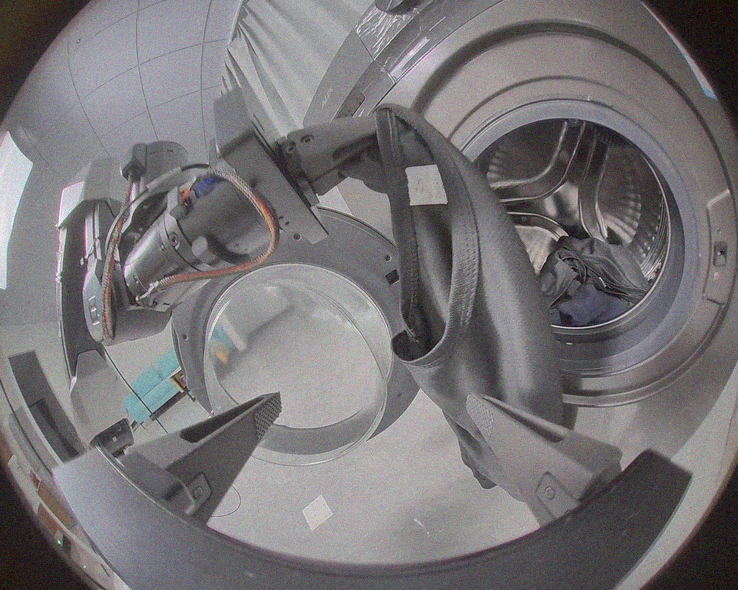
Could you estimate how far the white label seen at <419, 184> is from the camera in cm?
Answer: Approximately 9.4 centimeters.
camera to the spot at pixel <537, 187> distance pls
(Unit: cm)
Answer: Approximately 31.2 centimeters.
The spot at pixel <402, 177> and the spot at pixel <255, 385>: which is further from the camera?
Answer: The spot at pixel <255, 385>.
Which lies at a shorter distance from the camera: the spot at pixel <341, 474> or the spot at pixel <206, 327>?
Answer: The spot at pixel <206, 327>.
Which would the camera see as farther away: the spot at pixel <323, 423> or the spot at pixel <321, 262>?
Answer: The spot at pixel <323, 423>.
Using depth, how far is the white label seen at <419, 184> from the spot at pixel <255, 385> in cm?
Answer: Approximately 35.3 centimeters.
